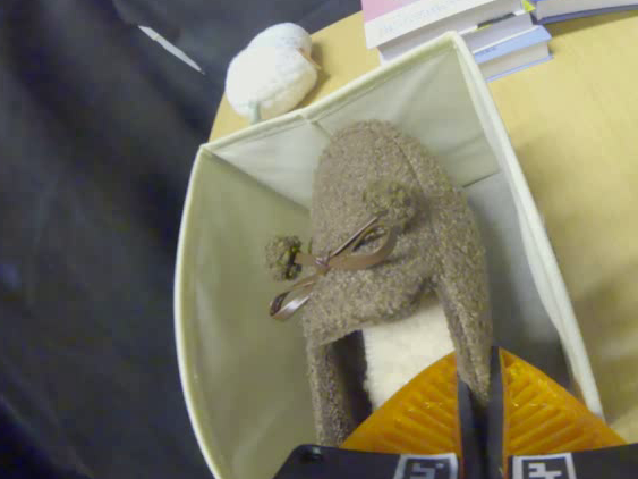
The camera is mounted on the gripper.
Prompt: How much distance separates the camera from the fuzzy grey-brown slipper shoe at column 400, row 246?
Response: Approximately 14.1 cm

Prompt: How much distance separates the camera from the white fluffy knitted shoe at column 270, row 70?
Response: Approximately 44.0 cm

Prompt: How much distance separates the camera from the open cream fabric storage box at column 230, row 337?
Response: Approximately 22.7 cm

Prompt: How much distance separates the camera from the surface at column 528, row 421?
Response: Approximately 8.2 cm

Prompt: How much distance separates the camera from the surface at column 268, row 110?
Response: Approximately 48.3 cm

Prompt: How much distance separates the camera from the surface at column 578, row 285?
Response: Approximately 21.0 cm

